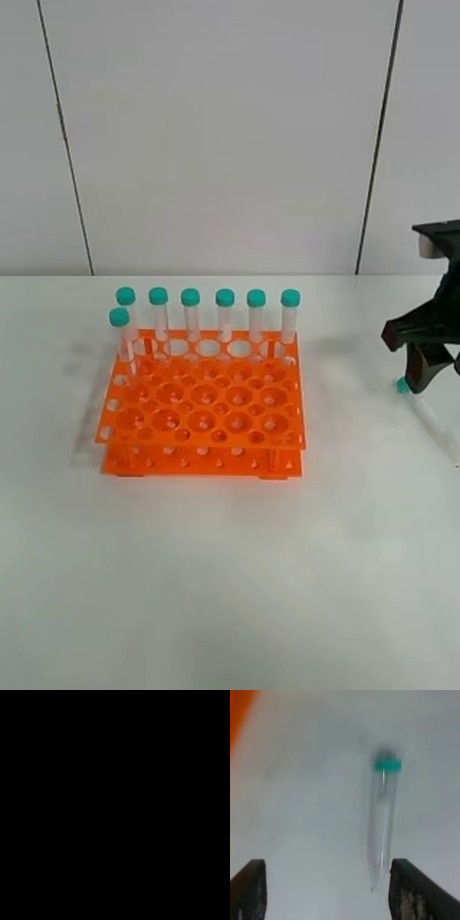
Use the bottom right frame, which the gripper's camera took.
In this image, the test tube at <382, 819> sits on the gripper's right.
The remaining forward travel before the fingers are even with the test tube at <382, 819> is 12.7cm.
